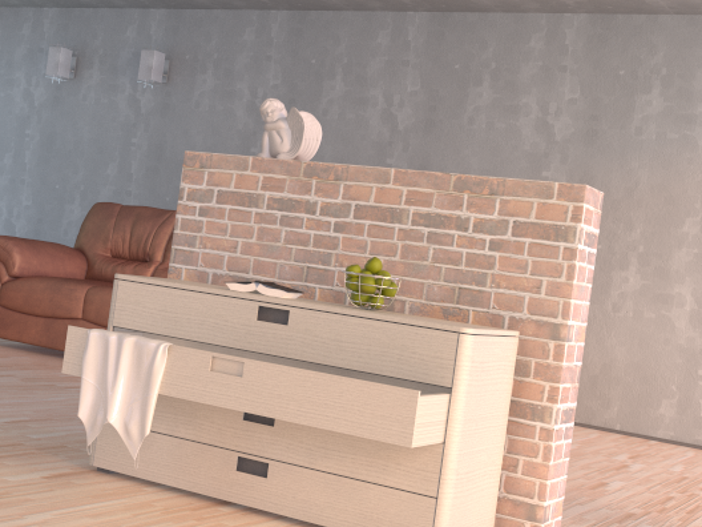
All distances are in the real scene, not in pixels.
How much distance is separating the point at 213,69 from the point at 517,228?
17.3 feet

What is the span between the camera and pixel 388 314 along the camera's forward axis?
10.8 feet

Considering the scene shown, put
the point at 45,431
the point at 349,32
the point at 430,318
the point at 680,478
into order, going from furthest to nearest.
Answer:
the point at 349,32, the point at 680,478, the point at 45,431, the point at 430,318

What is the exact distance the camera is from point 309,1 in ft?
25.7

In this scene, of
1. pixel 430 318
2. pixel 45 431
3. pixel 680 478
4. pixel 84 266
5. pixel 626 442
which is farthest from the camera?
pixel 84 266

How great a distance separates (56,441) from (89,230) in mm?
3655

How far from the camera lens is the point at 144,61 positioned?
8.48 metres

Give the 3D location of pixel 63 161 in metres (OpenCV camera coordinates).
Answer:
(-2.22, -0.79, 8.98)

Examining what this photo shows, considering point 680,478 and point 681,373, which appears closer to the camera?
point 680,478

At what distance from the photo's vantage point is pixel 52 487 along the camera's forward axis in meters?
3.29

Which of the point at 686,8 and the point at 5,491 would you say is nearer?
the point at 5,491

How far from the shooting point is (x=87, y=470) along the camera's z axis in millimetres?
3605

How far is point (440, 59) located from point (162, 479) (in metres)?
4.75

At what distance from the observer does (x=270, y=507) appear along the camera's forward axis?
3.31m

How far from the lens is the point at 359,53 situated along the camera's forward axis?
7915mm

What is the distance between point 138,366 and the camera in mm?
3280

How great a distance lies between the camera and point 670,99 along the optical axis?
7.00m

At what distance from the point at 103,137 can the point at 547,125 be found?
3.43m

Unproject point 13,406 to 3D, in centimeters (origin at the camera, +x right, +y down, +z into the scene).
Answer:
(-135, 57, 466)

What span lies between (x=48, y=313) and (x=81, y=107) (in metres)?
2.70

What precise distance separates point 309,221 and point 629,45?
3921 millimetres

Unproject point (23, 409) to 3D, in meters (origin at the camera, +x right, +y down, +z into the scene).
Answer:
(-1.30, 0.58, 4.63)

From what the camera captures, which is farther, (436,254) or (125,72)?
(125,72)
